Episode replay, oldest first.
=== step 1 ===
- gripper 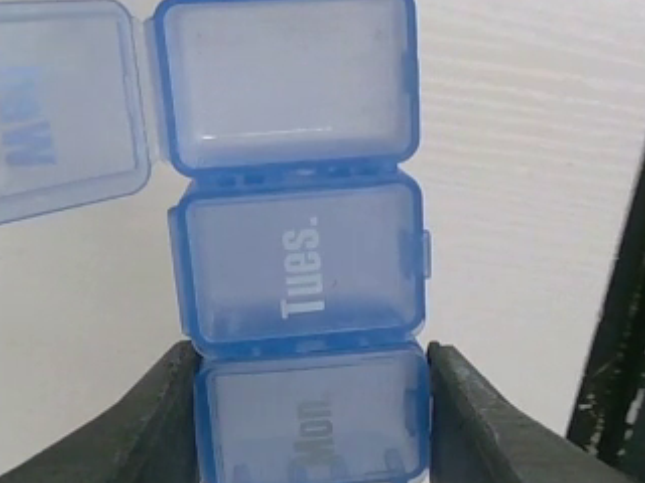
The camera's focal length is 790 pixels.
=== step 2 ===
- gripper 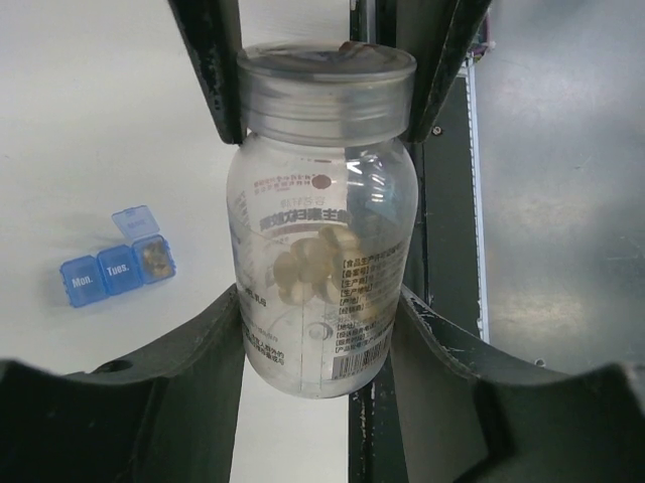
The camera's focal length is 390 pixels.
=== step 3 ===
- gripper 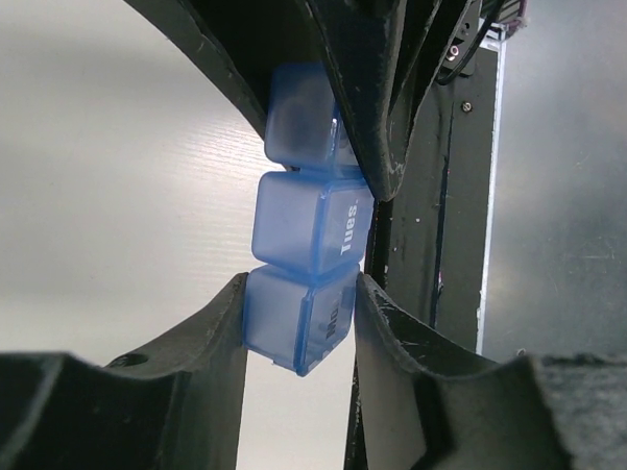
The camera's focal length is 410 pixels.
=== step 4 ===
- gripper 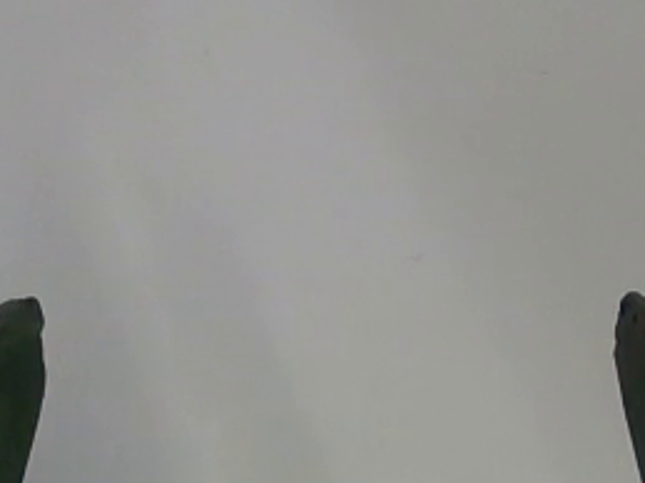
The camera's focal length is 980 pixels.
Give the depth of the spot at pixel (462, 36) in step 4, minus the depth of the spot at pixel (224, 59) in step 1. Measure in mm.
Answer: 304 millimetres
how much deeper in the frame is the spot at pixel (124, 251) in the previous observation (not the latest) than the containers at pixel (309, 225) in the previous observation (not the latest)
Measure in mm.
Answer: about 183 millimetres
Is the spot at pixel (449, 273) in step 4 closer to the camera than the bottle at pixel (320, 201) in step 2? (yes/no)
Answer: no
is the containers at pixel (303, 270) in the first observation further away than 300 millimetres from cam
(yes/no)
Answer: no
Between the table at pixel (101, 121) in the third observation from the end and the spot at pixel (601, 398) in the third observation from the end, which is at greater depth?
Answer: the table at pixel (101, 121) in the third observation from the end
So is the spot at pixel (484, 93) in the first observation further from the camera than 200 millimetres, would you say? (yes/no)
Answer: yes
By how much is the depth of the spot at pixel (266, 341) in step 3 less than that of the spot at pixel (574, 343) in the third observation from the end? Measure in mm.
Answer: 316 millimetres
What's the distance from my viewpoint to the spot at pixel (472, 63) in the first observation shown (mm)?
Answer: about 292 millimetres
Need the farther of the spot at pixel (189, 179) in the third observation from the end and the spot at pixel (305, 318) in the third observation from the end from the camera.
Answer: the spot at pixel (189, 179) in the third observation from the end
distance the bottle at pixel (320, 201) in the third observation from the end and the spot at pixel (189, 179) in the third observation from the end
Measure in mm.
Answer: about 317 millimetres
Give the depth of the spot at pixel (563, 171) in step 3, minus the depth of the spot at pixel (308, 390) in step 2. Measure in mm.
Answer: 362 millimetres
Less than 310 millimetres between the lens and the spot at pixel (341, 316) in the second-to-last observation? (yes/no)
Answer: yes
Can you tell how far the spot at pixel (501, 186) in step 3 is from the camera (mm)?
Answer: about 440 millimetres
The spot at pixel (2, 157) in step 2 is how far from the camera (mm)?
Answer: about 343 millimetres
